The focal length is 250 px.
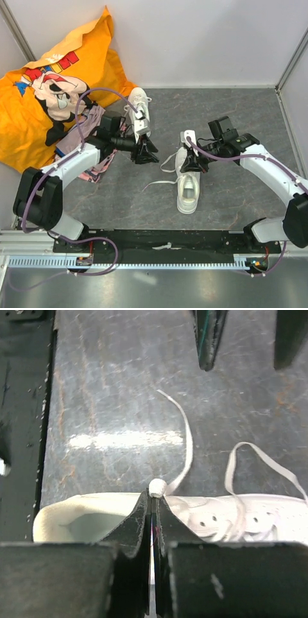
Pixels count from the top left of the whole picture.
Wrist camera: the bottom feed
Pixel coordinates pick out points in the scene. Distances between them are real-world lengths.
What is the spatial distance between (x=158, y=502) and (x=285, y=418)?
0.805 feet

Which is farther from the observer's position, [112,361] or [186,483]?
[112,361]

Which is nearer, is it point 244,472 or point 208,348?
point 208,348

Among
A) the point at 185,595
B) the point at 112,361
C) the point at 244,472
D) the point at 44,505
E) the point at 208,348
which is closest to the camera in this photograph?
the point at 185,595

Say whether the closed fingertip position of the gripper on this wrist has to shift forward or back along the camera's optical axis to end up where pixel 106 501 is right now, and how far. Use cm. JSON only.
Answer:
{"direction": "forward", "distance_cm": 6.5}

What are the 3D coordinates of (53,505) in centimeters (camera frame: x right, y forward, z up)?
(-8.0, 20.1, -3.3)

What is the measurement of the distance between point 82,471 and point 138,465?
0.073m

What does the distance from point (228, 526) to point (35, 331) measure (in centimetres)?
37.3

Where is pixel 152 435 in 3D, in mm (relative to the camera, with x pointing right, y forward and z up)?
(-1, 316, 36)

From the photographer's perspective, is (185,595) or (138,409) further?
(138,409)

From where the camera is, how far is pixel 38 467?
12.90 inches

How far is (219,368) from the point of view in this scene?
320mm

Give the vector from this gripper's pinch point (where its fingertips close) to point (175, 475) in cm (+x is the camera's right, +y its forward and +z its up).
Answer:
(2.7, 15.4, 0.7)

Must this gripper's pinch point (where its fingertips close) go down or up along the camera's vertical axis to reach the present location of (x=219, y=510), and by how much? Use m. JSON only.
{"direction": "down", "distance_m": 0.019}

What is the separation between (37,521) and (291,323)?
212mm

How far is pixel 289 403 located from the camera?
0.988ft

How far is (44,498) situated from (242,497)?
9.42 inches

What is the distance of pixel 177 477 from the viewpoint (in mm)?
303

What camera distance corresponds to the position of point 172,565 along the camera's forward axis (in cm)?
3.4

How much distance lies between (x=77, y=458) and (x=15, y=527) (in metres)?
0.117

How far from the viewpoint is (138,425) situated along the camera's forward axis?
12.62 inches

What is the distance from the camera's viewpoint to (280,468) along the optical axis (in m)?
0.289

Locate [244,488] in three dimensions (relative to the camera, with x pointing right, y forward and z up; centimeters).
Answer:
(10.5, 29.1, -2.9)

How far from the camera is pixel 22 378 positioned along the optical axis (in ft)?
1.157

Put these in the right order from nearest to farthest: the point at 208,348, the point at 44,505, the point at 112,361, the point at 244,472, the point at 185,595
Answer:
the point at 185,595 < the point at 208,348 < the point at 244,472 < the point at 44,505 < the point at 112,361

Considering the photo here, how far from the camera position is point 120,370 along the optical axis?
13.30 inches

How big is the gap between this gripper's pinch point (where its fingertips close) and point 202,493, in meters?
0.158
